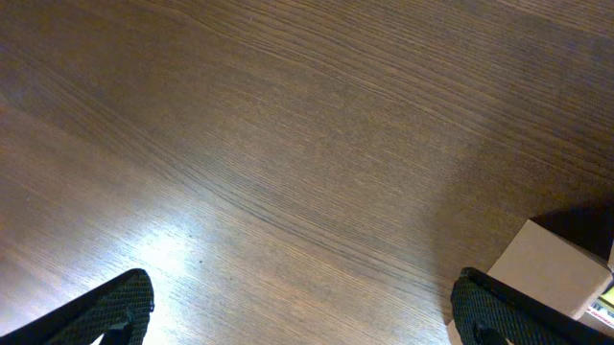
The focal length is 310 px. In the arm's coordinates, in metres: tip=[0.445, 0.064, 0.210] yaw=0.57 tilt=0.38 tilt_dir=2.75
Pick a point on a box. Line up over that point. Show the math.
Box: pixel (554, 271)
Going straight down, the gripper lands at: (357, 175)
Error right in the image: about 0.143 m
Error up in the image: about -0.050 m
Image right, in the arm's axes = (cos(yaw), sin(yaw)) = (cos(0.57), sin(0.57)) = (0.842, 0.540)
Image up, in the arm's axes = (-sin(yaw), cos(yaw)) = (-0.540, 0.842)
Move = error right * image right + error up * image up = 0.143 * (0.842, 0.540) + (-0.050) * (-0.540, 0.842) = (0.147, 0.035) m
New position = tip + move = (0.445, 0.064) + (0.147, 0.035) = (0.592, 0.099) m
Distance to move = sqrt(0.147^2 + 0.035^2) = 0.151 m
Lined up already (within 0.02 m)? 0.151 >= 0.02, so no
